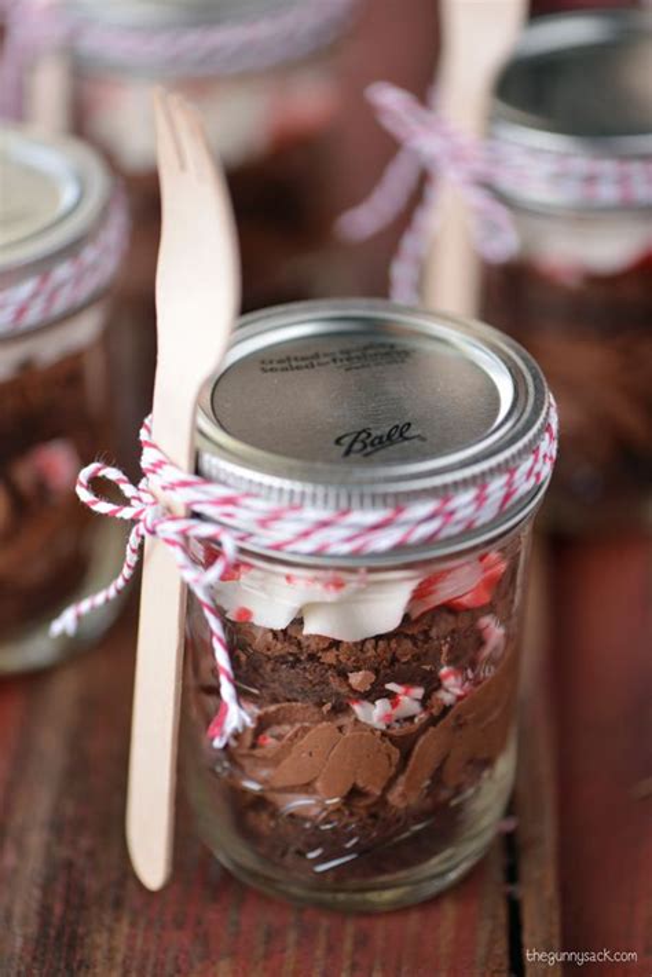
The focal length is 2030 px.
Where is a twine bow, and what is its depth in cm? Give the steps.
Pixel: (185, 562)
Edge pixels: (99, 463), (245, 724)
Apparent span = sqrt((245 - 99)^2 + (724 - 463)^2) = 299 px
Actual span ≈ 5.9 cm
Distance = focal length * actual span / apparent span = 2030 * 5.9 / 299 = 40.1 cm
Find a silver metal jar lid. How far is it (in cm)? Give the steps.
Pixel: (369, 406)
Edge pixels: (201, 406), (548, 406)
Apparent span = 548 - 201 = 347 px
Actual span ≈ 7.0 cm
Distance = focal length * actual span / apparent span = 2030 * 7.0 / 347 = 41.0 cm
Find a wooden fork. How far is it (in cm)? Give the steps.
Pixel: (176, 398)
Edge pixels: (149, 888), (198, 117)
Apparent span = sqrt((198 - 149)^2 + (888 - 117)^2) = 773 px
Actual span ≈ 14.8 cm
Distance = focal length * actual span / apparent span = 2030 * 14.8 / 773 = 38.9 cm
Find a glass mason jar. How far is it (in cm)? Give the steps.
Pixel: (366, 622)
Edge pixels: (341, 907), (391, 304)
Apparent span = sqrt((391 - 341)^2 + (907 - 304)^2) = 605 px
Actual span ≈ 12.2 cm
Distance = focal length * actual span / apparent span = 2030 * 12.2 / 605 = 40.9 cm
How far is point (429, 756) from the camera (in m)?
0.41
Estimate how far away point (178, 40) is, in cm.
57.1
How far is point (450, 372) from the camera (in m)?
0.42
